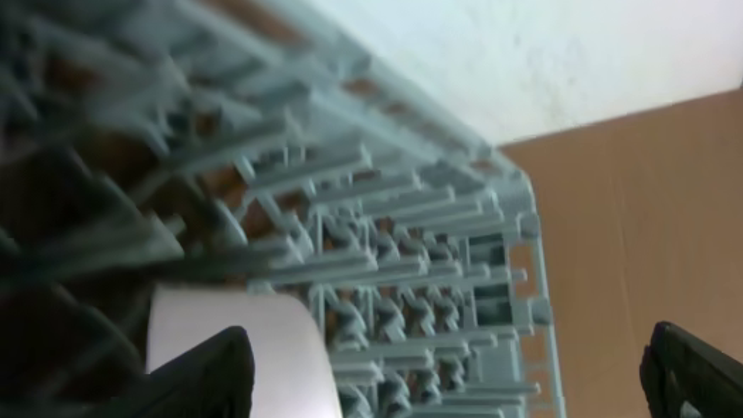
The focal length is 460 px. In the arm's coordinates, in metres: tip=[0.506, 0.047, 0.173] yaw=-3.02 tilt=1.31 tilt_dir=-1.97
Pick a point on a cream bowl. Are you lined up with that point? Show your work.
Cream bowl: pixel (292, 383)
Spot straight below the gripper: (26, 410)
Error right in the image ≈ 0.025 m
Error up in the image ≈ 0.006 m
Image right, in the arm's axes = (cos(yaw), sin(yaw)) = (cos(-3.02), sin(-3.02)) = (-0.993, -0.121)
Image up, in the arm's axes = (-sin(yaw), cos(yaw)) = (0.121, -0.993)
Move = error right × image right + error up × image up = 0.025 × (-0.993, -0.121) + 0.006 × (0.121, -0.993) = (-0.024, -0.009) m
Target = tip + move = (0.506, 0.047) + (-0.024, -0.009) = (0.482, 0.038) m
Distance to move = √((-0.024)² + (-0.009)²) = 0.026 m
Lined up (within 0.02 m)? 0.026 ≥ 0.02, so no
